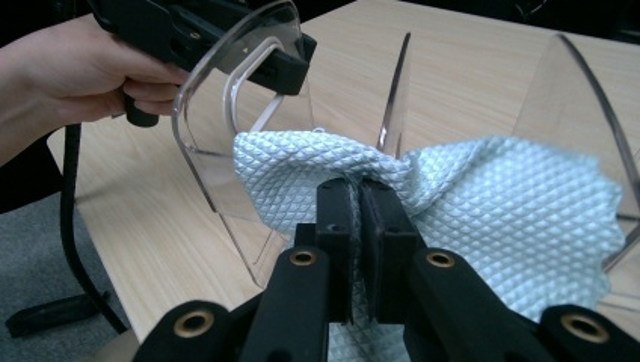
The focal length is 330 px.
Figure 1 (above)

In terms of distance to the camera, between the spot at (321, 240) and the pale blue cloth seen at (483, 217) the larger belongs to the pale blue cloth seen at (483, 217).
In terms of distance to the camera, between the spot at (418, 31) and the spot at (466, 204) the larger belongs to the spot at (418, 31).
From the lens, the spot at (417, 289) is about 2.5 inches away.
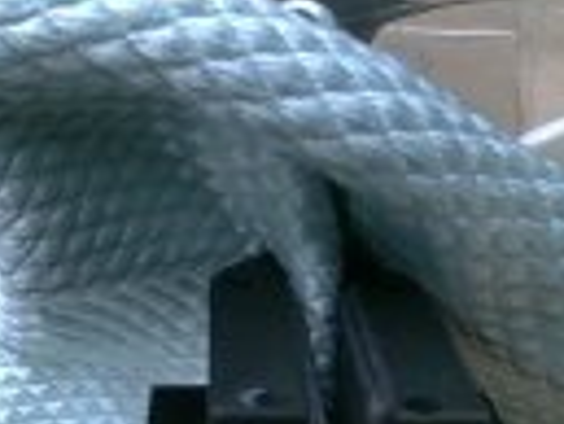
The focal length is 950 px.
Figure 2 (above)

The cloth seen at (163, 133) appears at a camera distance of 3.6 inches.
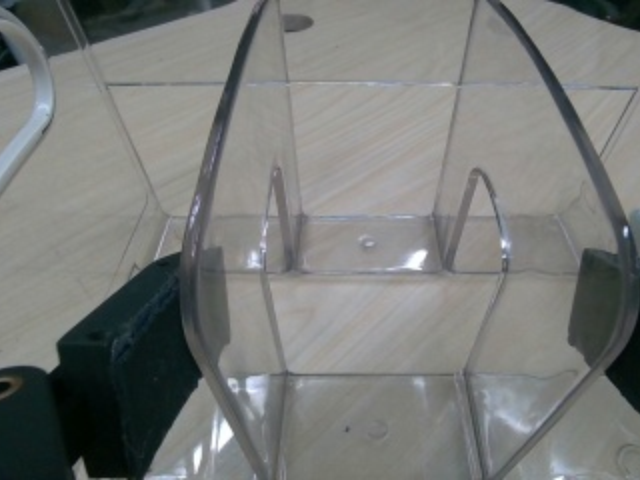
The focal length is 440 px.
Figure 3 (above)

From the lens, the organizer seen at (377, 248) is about 9.5 inches away.
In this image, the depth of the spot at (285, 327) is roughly 8.4 inches.
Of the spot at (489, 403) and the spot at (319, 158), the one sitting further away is the spot at (319, 158).
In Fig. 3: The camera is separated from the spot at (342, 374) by 7.7 inches.
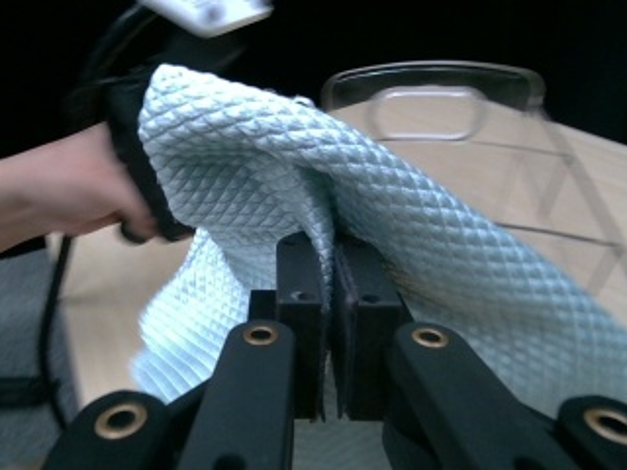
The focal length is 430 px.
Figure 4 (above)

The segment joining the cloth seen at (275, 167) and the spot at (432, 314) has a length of 2.0 inches.
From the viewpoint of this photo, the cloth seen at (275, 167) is 3.5 inches away.
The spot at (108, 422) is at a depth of 2.1 inches.
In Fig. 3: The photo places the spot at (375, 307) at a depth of 8.5 inches.
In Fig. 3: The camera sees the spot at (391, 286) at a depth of 8.8 inches.
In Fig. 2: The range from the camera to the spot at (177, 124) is 3.5 inches.
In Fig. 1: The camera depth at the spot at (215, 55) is 6.3 inches.
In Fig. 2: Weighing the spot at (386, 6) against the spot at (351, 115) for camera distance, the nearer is the spot at (351, 115).
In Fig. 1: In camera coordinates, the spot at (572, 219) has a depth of 3.8 inches.
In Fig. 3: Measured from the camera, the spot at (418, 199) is 10.5 inches away.
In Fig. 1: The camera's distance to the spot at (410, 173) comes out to 4.0 inches.
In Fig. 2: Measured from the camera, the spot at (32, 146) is 3.5 inches away.
